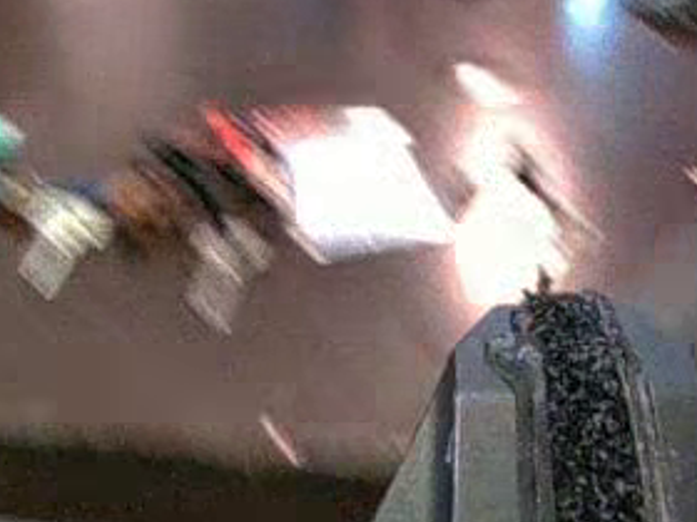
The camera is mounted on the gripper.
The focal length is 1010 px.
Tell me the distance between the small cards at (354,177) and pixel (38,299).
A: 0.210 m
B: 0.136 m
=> B: 0.136 m
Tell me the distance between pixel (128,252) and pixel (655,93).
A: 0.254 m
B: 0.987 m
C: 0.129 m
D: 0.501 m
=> A: 0.254 m
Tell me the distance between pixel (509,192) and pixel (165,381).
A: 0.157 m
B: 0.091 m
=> A: 0.157 m
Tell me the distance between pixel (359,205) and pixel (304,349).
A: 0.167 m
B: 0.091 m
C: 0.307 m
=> B: 0.091 m
